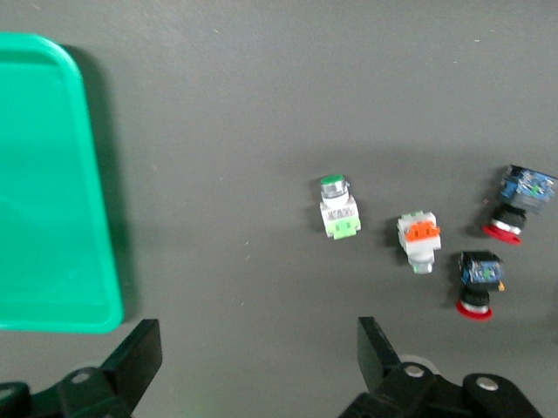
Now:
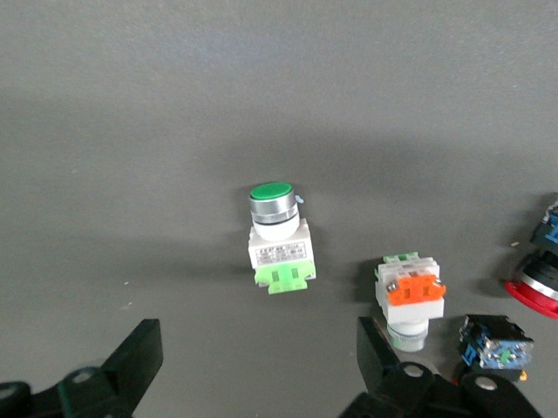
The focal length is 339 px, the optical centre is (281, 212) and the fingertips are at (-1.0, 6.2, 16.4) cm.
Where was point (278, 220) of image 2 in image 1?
[337, 195]
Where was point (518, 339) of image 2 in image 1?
[493, 260]
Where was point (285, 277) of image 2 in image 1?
[343, 227]
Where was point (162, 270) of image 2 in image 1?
[268, 232]
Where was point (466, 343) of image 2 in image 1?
[462, 270]
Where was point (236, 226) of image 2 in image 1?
[311, 202]
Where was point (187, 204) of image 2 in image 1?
[282, 191]
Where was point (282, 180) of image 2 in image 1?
[337, 173]
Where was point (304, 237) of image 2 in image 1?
[352, 203]
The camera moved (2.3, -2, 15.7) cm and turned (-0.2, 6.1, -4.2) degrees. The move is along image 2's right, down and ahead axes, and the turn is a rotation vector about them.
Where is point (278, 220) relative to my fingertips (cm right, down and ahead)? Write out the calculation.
Match in image 1: (337, 195)
Lens distortion: small
With the camera's turn undone = (337, 195) rotated by (0.2, -6.1, 4.2) degrees = (302, 197)
Parallax in x = 302 - 278 = 24 px
Pixels from centre = 302 - 281 = 21 px
Depth = (focal length × move right - pixels from centre × move ahead) / parallax = (339 × 2.3 - 21 × 15.7) / 24 = (779.7 - 329.7) / 24 = 450 / 24 = 18.8 cm
Right of the camera = (x - centre x) × depth / focal length = (278 - 281) × 18.8 / 339 = -0.2 cm
Down from the camera = (y - centre y) × depth / focal length = (220 - 212) × 18.8 / 339 = 0.4 cm
Offset = (right, down, depth) - fingertips = (-0.2, 0.4, 18.8) - (-1.0, 6.2, 16.4) = (0.8, -5.8, 2.4) cm
Would closing now pinch that exact spot? no
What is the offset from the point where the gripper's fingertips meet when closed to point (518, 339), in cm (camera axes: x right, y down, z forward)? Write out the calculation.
Match in image 1: (493, 260)
Lens distortion: small
With the camera's turn undone = (493, 260) rotated by (0.2, -6.1, 4.2) degrees = (442, 269)
Parallax in x = 442 - 518 = -76 px
Pixels from centre = 442 - 281 = 161 px
Depth = (focal length × move right - pixels from centre × move ahead) / parallax = (339 × 2.3 - 161 × 15.7) / (-76) = (779.7 - 2527.7) / (-76) = -1748 / (-76) = 23.0 cm
Right of the camera ≈ 16.3 cm
Down from the camera ≈ 8.7 cm
Offset = (right, down, depth) - fingertips = (16.3, 8.7, 23.0) - (-1.0, 6.2, 16.4) = (17.3, 2.5, 6.6) cm
Would closing now pinch that exact spot? no
